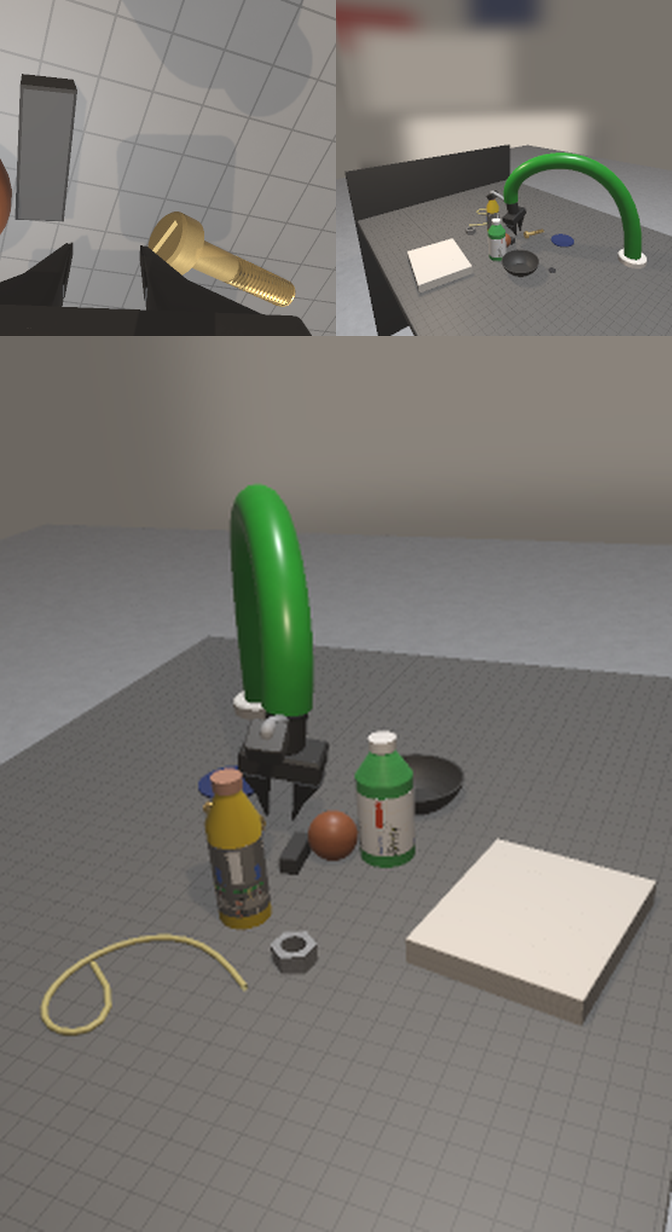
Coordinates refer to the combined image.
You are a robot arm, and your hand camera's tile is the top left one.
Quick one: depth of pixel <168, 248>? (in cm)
Roughly 18.9 centimetres from the viewpoint.
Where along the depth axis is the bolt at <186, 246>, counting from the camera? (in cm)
Close to 18.4 centimetres.
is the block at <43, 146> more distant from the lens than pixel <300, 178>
no
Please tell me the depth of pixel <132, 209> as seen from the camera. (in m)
Estimated at 0.201 metres.
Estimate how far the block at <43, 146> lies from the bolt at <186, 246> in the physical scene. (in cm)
They're about 7.9 centimetres apart.
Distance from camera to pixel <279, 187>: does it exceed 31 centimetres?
no
